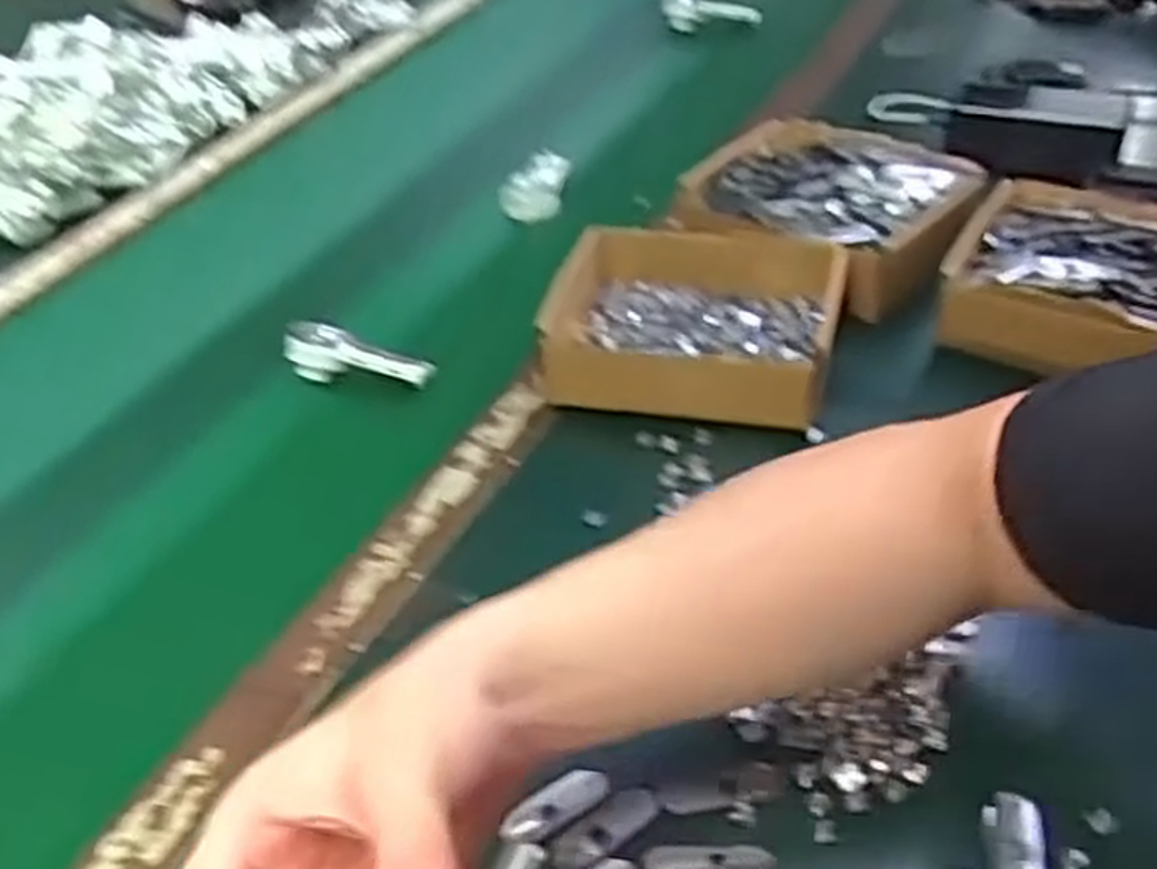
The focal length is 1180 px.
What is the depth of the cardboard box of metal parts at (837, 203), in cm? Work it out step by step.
Opposite edges: (693, 165), (930, 282)
True size: about 18.5 cm
Size in the image = sqrt((930 - 693)^2 + (282 - 165)^2) = 264 px
Distance = focal length * true size / size in the image = 1180 * 18.5 / 264 = 82.7 cm
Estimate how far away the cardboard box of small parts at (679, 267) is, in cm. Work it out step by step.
Opposite edges: (538, 308), (834, 338)
True size: about 18.6 cm
Size in the image = sqrt((834 - 538)^2 + (338 - 308)^2) = 298 px
Distance = focal length * true size / size in the image = 1180 * 18.6 / 298 = 73.7 cm
